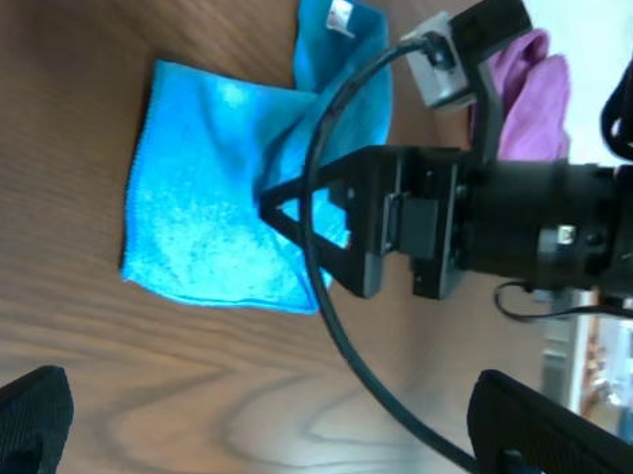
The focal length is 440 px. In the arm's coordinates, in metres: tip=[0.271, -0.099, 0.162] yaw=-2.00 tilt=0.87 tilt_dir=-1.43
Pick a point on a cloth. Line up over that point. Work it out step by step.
Cloth: at (208, 223)
Where the gripper would land: (20, 292)
Error right in the picture ≈ 0.108 m
Error up in the picture ≈ 0.035 m
Picture right, in the arm's axes = (cos(yaw), sin(yaw)) = (cos(-2.00), sin(-2.00)) = (-0.416, -0.909)
Picture up, in the arm's axes = (-sin(yaw), cos(yaw)) = (0.909, -0.416)
Move = error right * picture right + error up * picture up = 0.108 * (-0.416, -0.909) + 0.035 * (0.909, -0.416) = (-0.013, -0.113) m
Goal = tip + move = (0.271, -0.099) + (-0.013, -0.113) = (0.258, -0.212) m
Distance to move = sqrt((-0.013)^2 + (-0.113)^2) = 0.114 m
Already lined up (within 0.02 m)? 0.114 >= 0.02, so no
